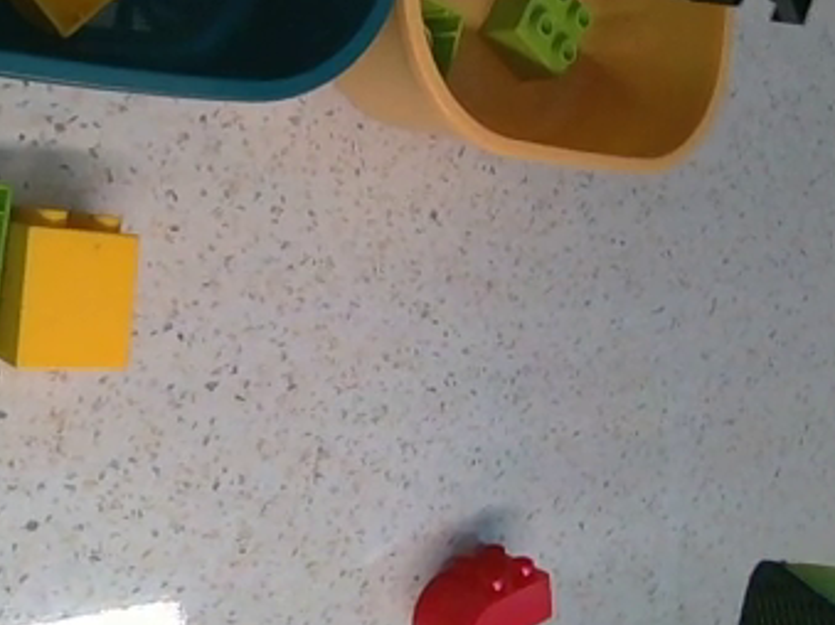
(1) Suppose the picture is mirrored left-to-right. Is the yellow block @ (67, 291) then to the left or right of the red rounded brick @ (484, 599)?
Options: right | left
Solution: right
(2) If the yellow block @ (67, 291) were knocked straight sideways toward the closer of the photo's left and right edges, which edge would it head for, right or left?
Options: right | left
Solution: left
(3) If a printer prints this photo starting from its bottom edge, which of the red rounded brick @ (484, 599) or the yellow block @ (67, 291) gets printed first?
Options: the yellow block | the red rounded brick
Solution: the red rounded brick
